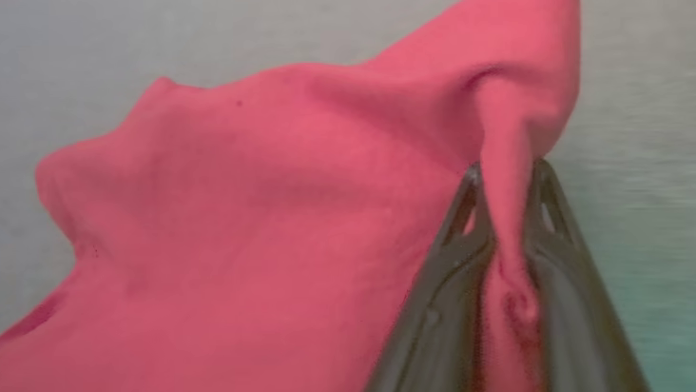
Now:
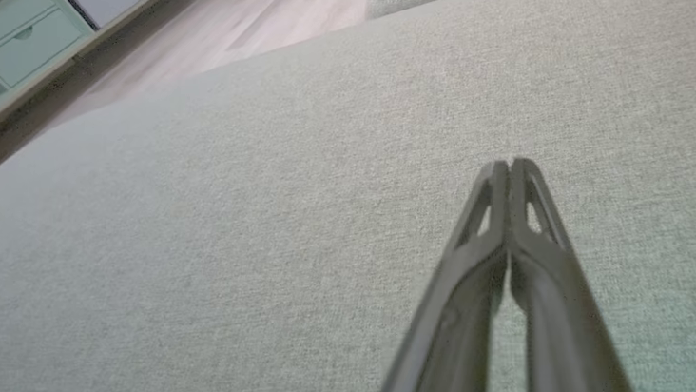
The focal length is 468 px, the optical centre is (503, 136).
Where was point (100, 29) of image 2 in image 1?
out of view
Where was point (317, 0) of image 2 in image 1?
out of view
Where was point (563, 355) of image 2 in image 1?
on the gripper
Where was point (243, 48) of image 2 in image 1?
out of view
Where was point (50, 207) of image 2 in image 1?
out of view
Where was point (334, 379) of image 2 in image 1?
out of view
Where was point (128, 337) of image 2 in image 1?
out of view
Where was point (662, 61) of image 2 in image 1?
out of view
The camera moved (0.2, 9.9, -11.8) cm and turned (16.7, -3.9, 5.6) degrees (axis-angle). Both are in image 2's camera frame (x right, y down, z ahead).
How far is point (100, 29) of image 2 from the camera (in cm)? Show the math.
Same point in image 1: out of view, so can't triangulate
Depth by eye ≈ 200.0 cm
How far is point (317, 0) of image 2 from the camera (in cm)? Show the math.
Same point in image 1: out of view, so can't triangulate
Depth by eye ≈ 185.1 cm
